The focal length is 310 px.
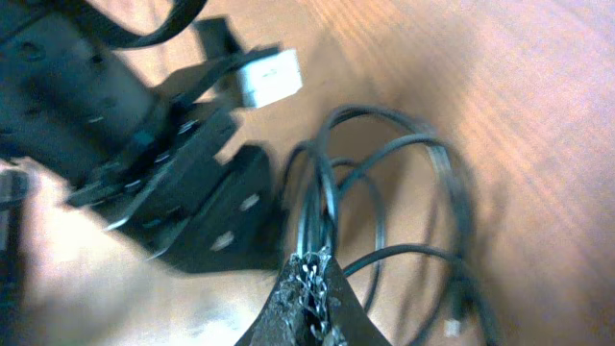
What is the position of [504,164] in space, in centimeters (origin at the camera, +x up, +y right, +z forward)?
(0.5, 15.9, 24.5)

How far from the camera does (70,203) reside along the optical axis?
123 mm

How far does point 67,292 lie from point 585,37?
525mm

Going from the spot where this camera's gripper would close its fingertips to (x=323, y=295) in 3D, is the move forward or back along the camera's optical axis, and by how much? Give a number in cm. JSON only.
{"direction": "back", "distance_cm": 2.6}

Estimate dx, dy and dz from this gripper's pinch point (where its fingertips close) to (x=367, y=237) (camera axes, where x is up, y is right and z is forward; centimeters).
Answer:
(-1.7, 4.9, 14.7)

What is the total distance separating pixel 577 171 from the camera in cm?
23.1

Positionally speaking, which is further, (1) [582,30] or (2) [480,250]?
(1) [582,30]

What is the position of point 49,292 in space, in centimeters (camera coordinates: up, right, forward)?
(-11.1, -23.4, 28.3)

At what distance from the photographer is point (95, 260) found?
0.29m

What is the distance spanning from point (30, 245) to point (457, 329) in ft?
1.30

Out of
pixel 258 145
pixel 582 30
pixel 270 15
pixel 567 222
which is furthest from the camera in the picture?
pixel 270 15

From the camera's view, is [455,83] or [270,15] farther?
[270,15]

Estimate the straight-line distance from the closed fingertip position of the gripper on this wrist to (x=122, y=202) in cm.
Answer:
7.3

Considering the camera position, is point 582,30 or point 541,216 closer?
point 541,216

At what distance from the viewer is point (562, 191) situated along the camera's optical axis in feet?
0.74

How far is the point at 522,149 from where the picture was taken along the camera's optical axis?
24.8 cm

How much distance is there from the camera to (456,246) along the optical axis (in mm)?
225

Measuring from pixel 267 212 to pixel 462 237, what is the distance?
155mm

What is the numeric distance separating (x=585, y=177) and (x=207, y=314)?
30.3 centimetres

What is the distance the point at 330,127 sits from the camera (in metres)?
0.27

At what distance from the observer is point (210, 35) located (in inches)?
7.26

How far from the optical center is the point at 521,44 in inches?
11.57

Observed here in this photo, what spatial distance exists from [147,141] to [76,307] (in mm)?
240

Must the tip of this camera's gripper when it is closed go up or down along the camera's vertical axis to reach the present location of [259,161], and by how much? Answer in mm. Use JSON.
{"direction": "up", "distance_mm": 39}

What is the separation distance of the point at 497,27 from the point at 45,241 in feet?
1.65

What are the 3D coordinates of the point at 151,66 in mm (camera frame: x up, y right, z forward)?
(137, -200, 404)

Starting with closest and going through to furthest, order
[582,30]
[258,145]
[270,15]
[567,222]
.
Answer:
[258,145] < [567,222] < [582,30] < [270,15]
